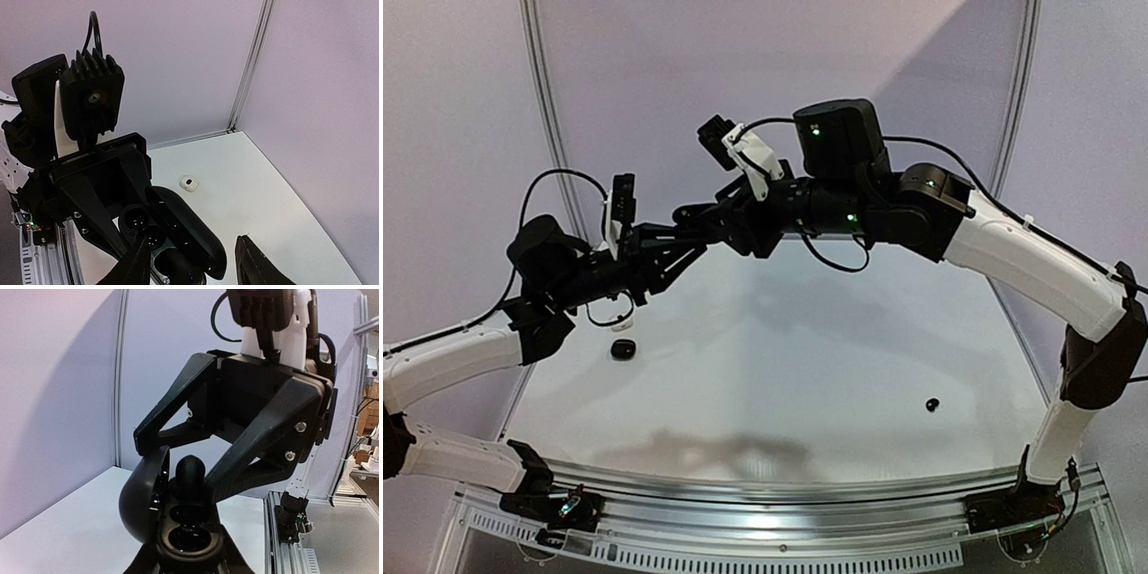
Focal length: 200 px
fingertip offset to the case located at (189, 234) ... 0.1 cm to the left; 0.8 cm up; 0.2 cm forward.
